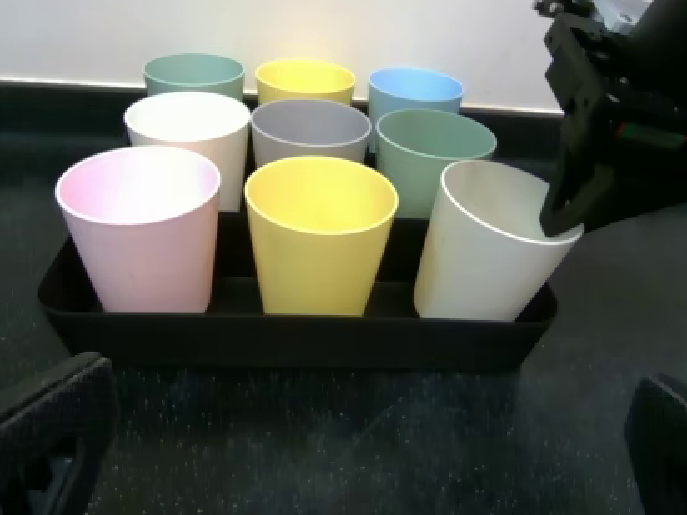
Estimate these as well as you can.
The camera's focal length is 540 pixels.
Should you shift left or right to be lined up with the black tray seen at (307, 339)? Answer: Left!
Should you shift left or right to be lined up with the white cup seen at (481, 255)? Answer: Right!
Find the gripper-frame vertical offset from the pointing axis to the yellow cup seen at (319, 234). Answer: Go 3.3 cm down.
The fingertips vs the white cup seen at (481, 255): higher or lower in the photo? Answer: In the photo, the fingertips appear lower than the white cup seen at (481, 255).
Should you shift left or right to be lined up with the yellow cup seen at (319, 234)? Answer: Left!
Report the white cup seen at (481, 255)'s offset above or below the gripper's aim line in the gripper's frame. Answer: It's 4.9 cm down.
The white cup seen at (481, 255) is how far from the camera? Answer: That's 25.3 cm.
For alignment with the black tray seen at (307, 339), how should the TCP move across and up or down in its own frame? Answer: Move 2.7 cm left and 9.3 cm down.
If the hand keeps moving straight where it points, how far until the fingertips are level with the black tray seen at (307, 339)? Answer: Around 14.4 cm to go.
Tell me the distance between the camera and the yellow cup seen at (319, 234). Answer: 23.9 cm, roughly.
